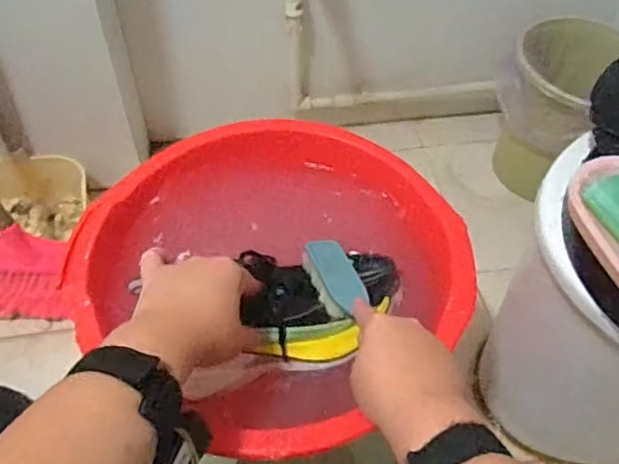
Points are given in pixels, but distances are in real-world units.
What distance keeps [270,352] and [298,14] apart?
1.990 ft

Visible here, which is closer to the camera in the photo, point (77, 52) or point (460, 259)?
point (460, 259)

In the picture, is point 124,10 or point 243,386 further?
point 124,10

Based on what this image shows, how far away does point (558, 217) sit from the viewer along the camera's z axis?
54.4 cm

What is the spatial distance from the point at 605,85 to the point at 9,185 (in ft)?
3.03

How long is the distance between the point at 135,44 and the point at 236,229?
501mm

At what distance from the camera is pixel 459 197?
43.35 inches

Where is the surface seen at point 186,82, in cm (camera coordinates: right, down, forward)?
(-22.6, -28.4, 108.4)

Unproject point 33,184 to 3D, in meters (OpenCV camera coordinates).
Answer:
(-0.468, -0.087, 1.024)

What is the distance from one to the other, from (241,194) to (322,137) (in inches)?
4.42

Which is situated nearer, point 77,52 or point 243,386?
point 243,386

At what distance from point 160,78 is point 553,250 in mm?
786

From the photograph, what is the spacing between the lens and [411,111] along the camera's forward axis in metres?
1.12

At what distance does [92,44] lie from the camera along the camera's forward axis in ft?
3.03

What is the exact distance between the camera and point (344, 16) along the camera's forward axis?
3.333ft

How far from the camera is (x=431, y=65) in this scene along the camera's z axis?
1.11 m

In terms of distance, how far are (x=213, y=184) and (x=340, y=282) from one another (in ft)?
0.61

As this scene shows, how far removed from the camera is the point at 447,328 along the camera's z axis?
0.54 metres

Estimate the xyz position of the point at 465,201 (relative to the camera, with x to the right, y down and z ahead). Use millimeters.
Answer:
(307, -64, 1115)

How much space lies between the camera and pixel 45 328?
35.71 inches

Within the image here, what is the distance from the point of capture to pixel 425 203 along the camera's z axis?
2.045 feet
